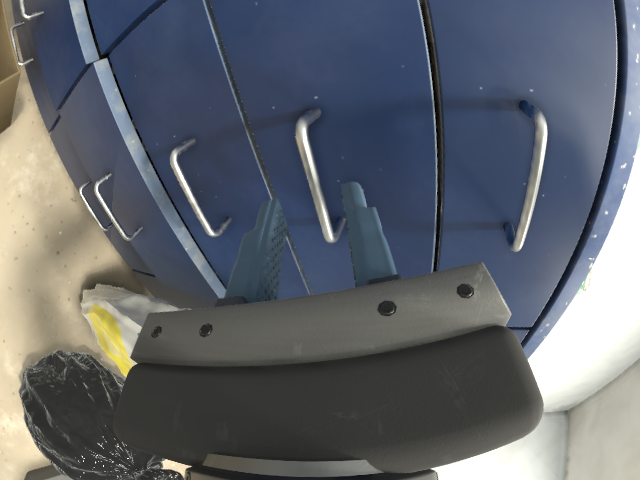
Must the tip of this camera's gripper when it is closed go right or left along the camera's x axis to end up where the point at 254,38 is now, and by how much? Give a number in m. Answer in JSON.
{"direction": "left", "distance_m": 0.037}

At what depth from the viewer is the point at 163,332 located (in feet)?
0.232

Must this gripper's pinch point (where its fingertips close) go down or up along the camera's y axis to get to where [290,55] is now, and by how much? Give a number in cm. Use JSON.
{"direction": "up", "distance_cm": 9.1}

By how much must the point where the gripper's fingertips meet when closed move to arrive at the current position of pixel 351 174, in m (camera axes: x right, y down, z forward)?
(0.026, -0.025, 0.025)

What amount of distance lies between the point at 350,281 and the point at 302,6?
229mm

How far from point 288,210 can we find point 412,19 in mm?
168

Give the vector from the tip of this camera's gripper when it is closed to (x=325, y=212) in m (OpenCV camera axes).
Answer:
(0.008, 0.003, 0.016)

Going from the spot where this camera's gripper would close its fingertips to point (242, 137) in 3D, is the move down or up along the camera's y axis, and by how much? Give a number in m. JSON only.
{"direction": "up", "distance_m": 0.057}

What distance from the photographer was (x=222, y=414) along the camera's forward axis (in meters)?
0.047

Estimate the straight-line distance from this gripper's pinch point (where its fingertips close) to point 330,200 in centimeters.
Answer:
4.8

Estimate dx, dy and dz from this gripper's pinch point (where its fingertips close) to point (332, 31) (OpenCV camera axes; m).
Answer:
(0.011, -0.097, -0.036)

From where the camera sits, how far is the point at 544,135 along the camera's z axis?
0.288ft

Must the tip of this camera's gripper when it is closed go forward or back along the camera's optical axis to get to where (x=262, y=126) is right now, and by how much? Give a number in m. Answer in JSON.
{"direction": "forward", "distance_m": 0.021}

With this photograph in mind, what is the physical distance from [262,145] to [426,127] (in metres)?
0.115

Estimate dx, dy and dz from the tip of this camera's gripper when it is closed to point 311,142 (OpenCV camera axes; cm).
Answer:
(-0.2, -4.6, 1.8)

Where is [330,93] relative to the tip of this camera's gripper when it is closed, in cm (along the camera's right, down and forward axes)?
(1.0, -6.8, -0.9)

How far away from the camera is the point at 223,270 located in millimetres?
327

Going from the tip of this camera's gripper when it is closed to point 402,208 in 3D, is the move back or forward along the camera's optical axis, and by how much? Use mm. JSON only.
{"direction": "forward", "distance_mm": 29}

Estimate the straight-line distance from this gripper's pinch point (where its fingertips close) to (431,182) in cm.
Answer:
7.9

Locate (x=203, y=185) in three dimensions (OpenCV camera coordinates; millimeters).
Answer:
(-111, -52, 234)
